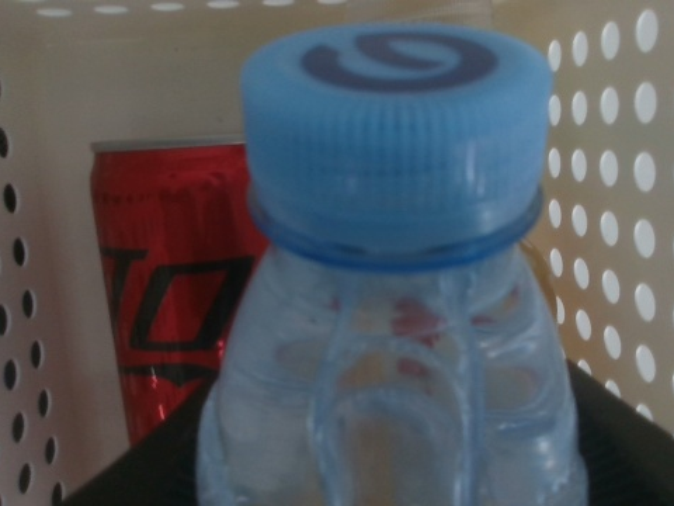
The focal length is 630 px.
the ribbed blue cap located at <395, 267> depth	347 mm
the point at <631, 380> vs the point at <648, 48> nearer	The point at <648, 48>
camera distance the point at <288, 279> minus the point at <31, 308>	99 mm
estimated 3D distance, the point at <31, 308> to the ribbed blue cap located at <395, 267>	189 mm
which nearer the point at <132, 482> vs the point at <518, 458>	The point at <132, 482>
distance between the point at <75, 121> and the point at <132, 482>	171 mm
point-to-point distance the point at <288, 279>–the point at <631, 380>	170 mm
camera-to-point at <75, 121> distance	224 mm
